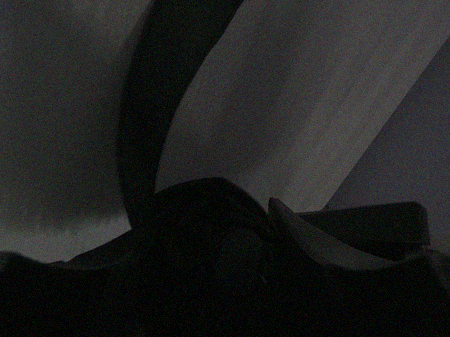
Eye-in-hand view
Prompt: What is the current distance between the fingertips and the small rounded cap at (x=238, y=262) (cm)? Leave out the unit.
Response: 6.2

